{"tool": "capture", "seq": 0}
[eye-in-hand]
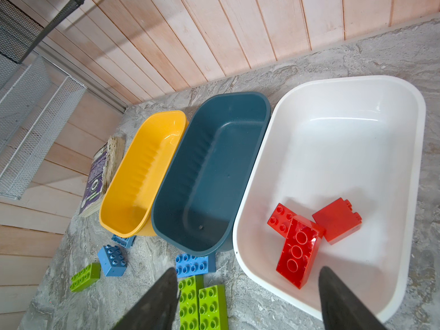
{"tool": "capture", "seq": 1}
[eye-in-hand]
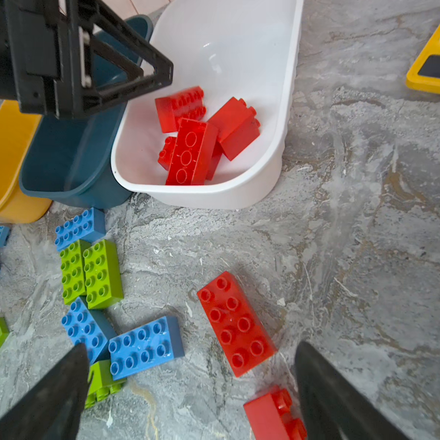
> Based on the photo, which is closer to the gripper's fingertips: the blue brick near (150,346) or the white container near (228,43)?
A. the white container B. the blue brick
B
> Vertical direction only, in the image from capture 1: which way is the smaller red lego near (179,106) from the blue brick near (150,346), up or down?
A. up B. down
A
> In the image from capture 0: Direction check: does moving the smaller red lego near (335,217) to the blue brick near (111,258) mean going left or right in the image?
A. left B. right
A
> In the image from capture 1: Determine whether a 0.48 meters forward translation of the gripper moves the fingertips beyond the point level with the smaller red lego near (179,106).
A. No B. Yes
B
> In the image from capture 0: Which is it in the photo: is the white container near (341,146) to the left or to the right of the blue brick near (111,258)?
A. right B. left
A
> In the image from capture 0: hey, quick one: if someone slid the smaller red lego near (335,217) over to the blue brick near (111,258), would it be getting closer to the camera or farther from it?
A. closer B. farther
B
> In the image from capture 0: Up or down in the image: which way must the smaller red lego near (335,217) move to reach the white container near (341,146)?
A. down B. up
B
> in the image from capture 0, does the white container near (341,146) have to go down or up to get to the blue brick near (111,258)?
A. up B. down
B
